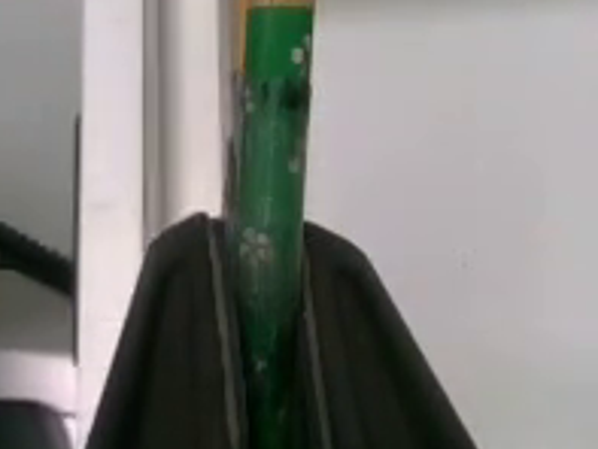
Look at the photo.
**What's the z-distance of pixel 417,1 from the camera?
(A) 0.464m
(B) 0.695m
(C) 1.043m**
(A) 0.464m

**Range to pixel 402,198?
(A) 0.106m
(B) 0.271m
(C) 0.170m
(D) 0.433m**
(D) 0.433m

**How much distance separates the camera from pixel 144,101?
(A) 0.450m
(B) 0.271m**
(B) 0.271m

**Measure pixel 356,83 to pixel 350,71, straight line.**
0.007m

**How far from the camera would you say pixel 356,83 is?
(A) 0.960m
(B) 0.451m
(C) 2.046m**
(B) 0.451m

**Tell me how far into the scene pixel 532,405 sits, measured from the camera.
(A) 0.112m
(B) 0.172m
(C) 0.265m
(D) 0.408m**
(D) 0.408m

